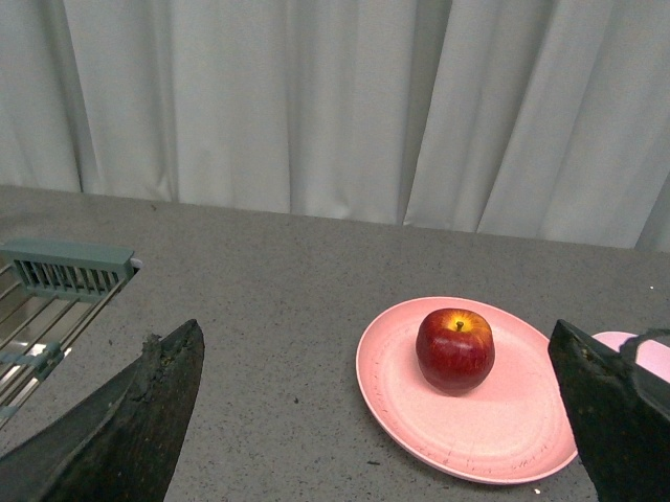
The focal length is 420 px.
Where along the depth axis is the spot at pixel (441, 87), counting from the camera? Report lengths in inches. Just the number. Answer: 23.9
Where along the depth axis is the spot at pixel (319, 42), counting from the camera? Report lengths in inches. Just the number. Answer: 24.0
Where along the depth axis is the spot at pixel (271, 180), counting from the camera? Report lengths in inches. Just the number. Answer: 29.0
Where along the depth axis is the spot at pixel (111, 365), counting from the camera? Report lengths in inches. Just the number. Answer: 17.7
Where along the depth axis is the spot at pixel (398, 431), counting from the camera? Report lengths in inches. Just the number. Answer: 15.2
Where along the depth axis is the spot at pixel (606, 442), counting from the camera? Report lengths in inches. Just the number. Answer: 3.2
